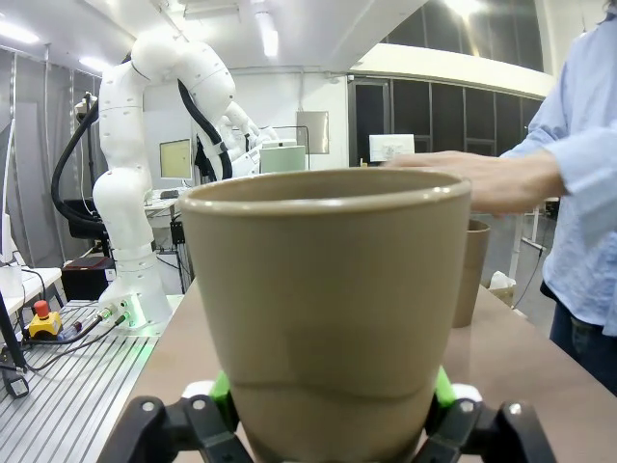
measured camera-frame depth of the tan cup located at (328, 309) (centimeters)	8.0
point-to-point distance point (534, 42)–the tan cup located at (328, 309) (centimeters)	742.9
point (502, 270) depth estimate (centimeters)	300.4
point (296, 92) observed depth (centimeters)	558.6
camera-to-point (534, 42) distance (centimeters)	478.4
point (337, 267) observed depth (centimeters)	7.6
